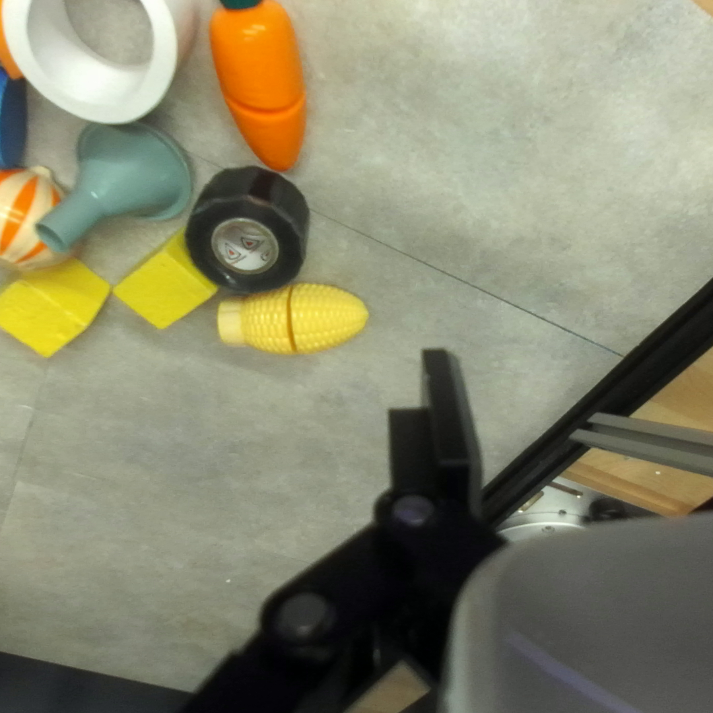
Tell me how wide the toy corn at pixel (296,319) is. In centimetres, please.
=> 3.6 centimetres
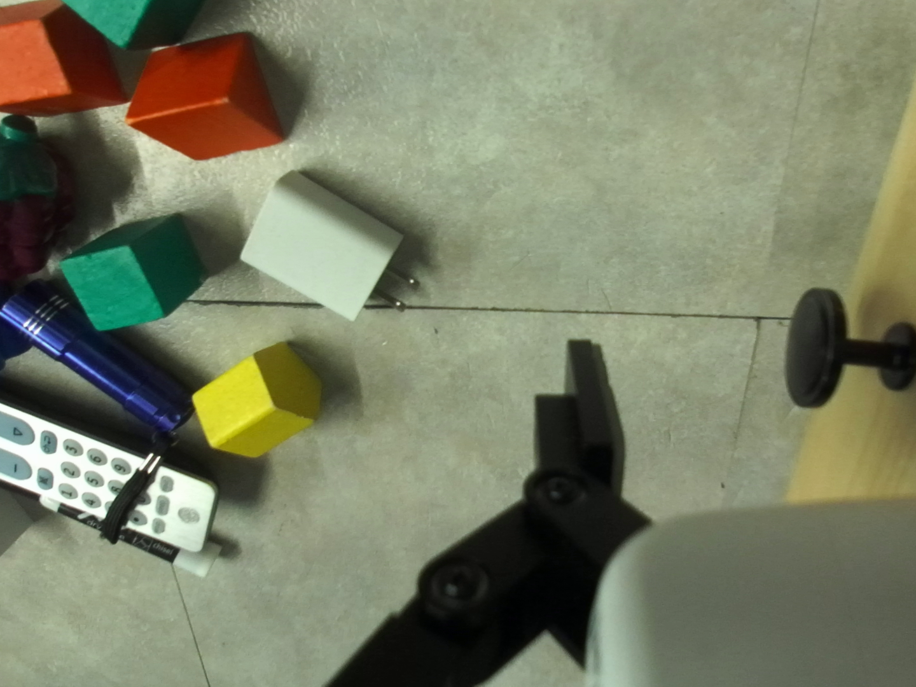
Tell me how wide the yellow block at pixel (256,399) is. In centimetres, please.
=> 5.4 centimetres
